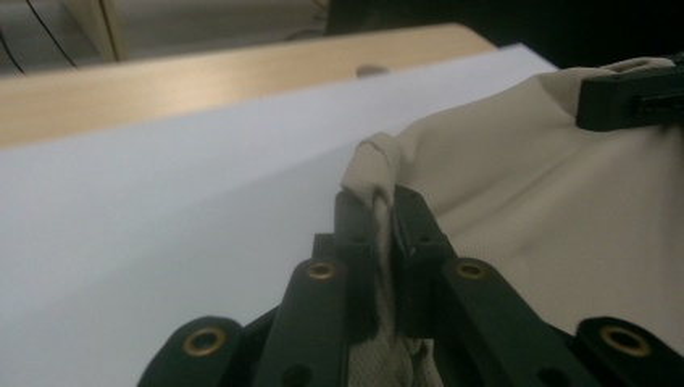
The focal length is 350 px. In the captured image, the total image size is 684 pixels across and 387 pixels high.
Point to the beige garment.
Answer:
(549, 210)

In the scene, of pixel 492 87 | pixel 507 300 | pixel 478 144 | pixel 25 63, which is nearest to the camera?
pixel 507 300

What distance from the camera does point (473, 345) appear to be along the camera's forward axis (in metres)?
0.056

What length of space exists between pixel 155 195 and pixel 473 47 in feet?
1.513

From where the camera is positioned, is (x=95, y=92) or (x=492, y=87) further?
(x=492, y=87)

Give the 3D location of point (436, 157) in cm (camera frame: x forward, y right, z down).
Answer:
(16.1, 4.3, -1.7)

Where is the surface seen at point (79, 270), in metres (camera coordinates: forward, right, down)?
(0.164, -0.124, 0.036)

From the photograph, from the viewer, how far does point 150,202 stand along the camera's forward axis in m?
0.196

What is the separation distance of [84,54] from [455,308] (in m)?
1.628

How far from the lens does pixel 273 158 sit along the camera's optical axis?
239 millimetres

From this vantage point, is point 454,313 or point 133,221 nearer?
point 454,313

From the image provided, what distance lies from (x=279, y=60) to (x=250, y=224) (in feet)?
0.725

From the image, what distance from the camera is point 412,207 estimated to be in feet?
0.319

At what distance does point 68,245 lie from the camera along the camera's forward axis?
170mm

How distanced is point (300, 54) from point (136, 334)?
31.4 cm

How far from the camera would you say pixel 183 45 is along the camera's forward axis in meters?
1.458

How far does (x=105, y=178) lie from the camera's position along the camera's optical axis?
0.199 m

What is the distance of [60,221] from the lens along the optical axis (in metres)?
0.177
